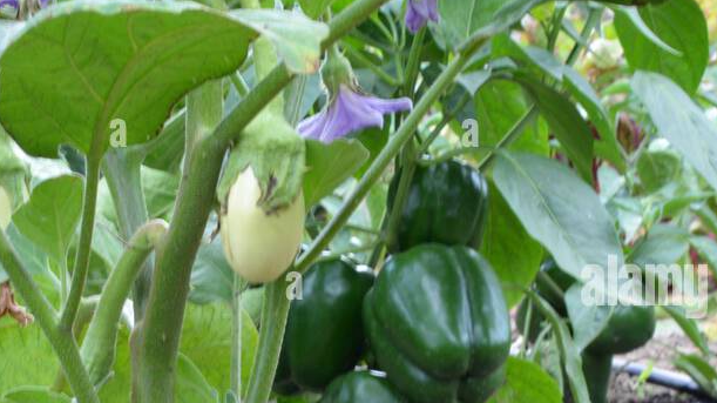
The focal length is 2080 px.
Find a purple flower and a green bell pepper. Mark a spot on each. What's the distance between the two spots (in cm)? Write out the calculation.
Purple flower: pixel (350, 115), depth ≈ 79.8 cm
Green bell pepper: pixel (439, 326), depth ≈ 112.2 cm
Difference in the image plane ≈ 10.0 cm
Depth difference = 112.2 − 79.8 = 32.4 cm
Straight-line distance = √(difference in the image plane² + depth difference²) = √(10.0² + 32.4²) = 33.9 cm
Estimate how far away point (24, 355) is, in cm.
91.1
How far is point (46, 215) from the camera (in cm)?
77.8
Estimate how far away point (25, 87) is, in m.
0.683
